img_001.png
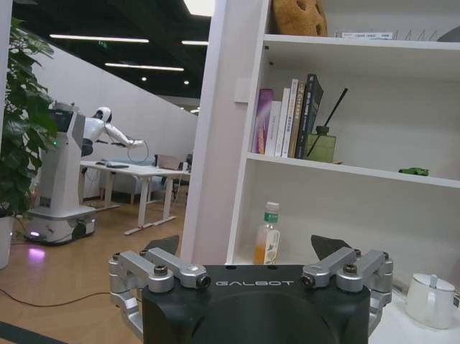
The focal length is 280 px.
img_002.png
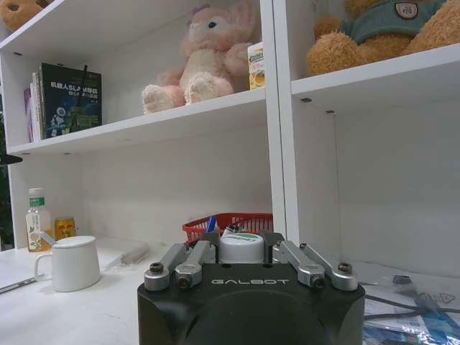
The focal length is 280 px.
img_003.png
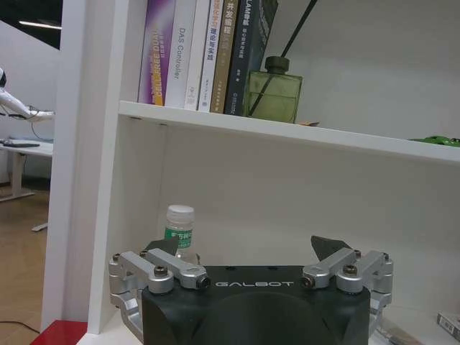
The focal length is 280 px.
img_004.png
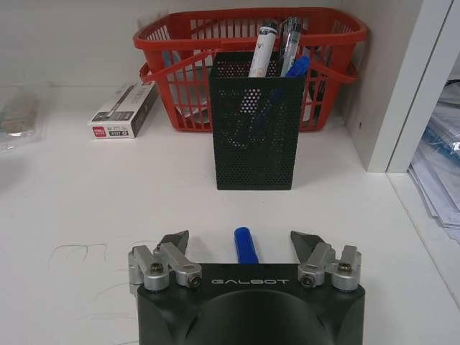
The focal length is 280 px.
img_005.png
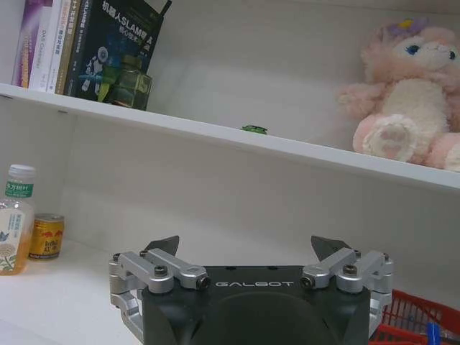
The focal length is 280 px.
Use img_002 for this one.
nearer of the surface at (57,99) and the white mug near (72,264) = white mug near (72,264)
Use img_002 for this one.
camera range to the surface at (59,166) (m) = 1.07
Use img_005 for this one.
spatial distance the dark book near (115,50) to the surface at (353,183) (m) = 0.57
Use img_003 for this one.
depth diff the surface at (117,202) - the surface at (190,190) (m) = -0.21
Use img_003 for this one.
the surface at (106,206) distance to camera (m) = 0.39
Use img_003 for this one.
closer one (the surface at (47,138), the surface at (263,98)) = surface at (263,98)
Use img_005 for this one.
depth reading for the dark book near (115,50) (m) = 0.59
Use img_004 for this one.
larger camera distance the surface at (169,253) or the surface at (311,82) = surface at (311,82)
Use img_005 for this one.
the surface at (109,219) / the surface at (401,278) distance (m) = 0.68
